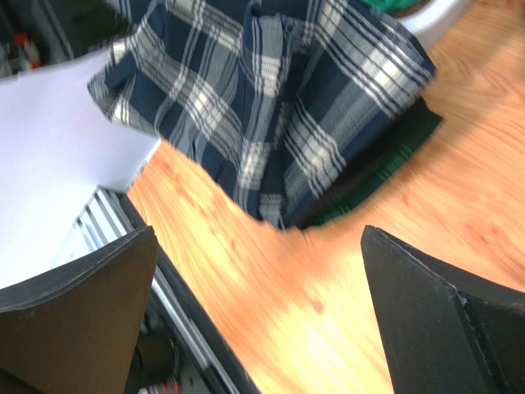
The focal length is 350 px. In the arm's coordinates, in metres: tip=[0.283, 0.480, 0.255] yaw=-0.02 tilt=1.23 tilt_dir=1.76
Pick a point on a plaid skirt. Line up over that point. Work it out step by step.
Plaid skirt: pixel (267, 91)
Going straight down, the gripper lands at: (381, 273)
Gap right in the image ≈ -0.042 m
Gap up in the image ≈ 0.131 m
Image right, in the arm's axes = (cos(yaw), sin(yaw)) = (cos(-0.02), sin(-0.02)) = (1.000, -0.020)
Image up, in the arm's axes = (-sin(yaw), cos(yaw)) = (0.020, 1.000)
Move = gap right × image right + gap up × image up = -0.042 × (1.000, -0.020) + 0.131 × (0.020, 1.000) = (-0.039, 0.132) m
New position = tip + move = (0.283, 0.480) + (-0.039, 0.132) = (0.244, 0.612) m
Length of the move = √((-0.039)² + 0.132²) = 0.138 m
Lined up already (within 0.02 m)? 0.138 ≥ 0.02, so no
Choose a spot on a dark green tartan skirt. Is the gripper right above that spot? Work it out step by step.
Dark green tartan skirt: pixel (373, 176)
Going straight down, the gripper lands at: (381, 273)
Gap right in the image ≈ 0.004 m
Gap up in the image ≈ 0.095 m
Image right, in the arm's axes = (cos(yaw), sin(yaw)) = (cos(-0.02), sin(-0.02)) = (1.000, -0.020)
Image up, in the arm's axes = (-sin(yaw), cos(yaw)) = (0.020, 1.000)
Move = gap right × image right + gap up × image up = 0.004 × (1.000, -0.020) + 0.095 × (0.020, 1.000) = (0.006, 0.095) m
New position = tip + move = (0.283, 0.480) + (0.006, 0.095) = (0.289, 0.575) m
Length of the move = √(0.006² + 0.095²) = 0.095 m
Lined up (within 0.02 m)? 0.095 ≥ 0.02, so no
